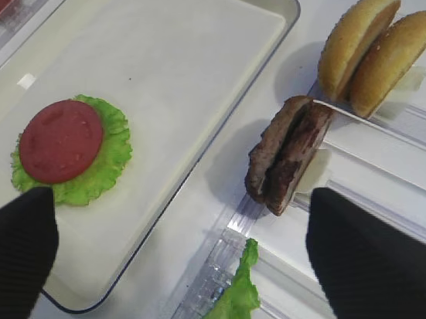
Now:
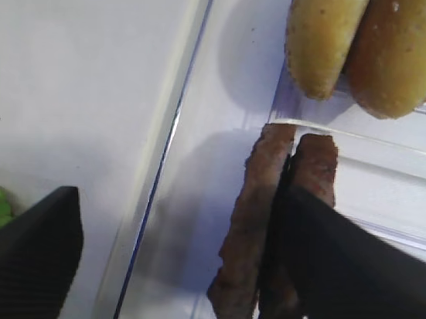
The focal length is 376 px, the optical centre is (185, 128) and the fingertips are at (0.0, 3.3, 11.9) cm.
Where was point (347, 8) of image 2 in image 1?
[353, 39]
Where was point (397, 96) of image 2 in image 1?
[371, 90]
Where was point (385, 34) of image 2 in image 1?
[371, 60]
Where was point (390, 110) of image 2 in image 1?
[366, 101]
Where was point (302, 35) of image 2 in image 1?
[329, 51]
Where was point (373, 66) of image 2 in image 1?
[361, 77]
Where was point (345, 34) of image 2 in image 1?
[349, 51]
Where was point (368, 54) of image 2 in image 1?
[361, 72]
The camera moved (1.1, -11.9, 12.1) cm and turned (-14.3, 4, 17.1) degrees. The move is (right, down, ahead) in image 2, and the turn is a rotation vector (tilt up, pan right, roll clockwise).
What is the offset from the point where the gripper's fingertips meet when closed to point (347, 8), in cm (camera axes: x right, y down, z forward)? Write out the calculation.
Match in image 1: (353, 39)
Lens distortion: small
With the camera's turn undone = (353, 39) rotated by (14.3, -4, -17.1) degrees = (289, -111)
Parallax in y = -111 - 8 = -119 px
Pixels from centre = -111 - 128 = -239 px
Depth = (focal length * move down - pixels from centre * move ahead) / parallax = (376 * (-11.9) - (-239) * 12.1) / (-119) = (-4474.4 - (-2891.9)) / (-119) = -1582.5 / (-119) = 13.3 cm
Right of the camera = (x - centre x) * depth / focal length = (347 - 185) * 13.3 / 376 = 5.7 cm
Down from the camera = (y - centre y) * depth / focal length = (8 - 128) * 13.3 / 376 = -4.2 cm
Offset = (right, down, depth) - fingertips = (5.7, -4.2, 13.3) - (0.0, 3.3, 11.9) = (5.7, -7.5, 1.4) cm
Between the fingers? no
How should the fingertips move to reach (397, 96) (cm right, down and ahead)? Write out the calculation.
Match in image 1: (371, 90)
Lens distortion: small
With the camera's turn undone = (371, 90) rotated by (14.3, -4, -17.1) degrees = (318, -58)
Parallax in y = -58 - 96 = -154 px
Pixels from centre = -58 - 128 = -186 px
Depth = (focal length * move down - pixels from centre * move ahead) / parallax = (376 * (-11.9) - (-186) * 12.1) / (-154) = (-4474.4 - (-2250.6)) / (-154) = -2223.8 / (-154) = 14.4 cm
Right of the camera = (x - centre x) * depth / focal length = (397 - 185) * 14.4 / 376 = 8.1 cm
Down from the camera = (y - centre y) * depth / focal length = (96 - 128) * 14.4 / 376 = -1.2 cm
Offset = (right, down, depth) - fingertips = (8.1, -1.2, 14.4) - (0.0, 3.3, 11.9) = (8.1, -4.5, 2.5) cm
Between the fingers? no
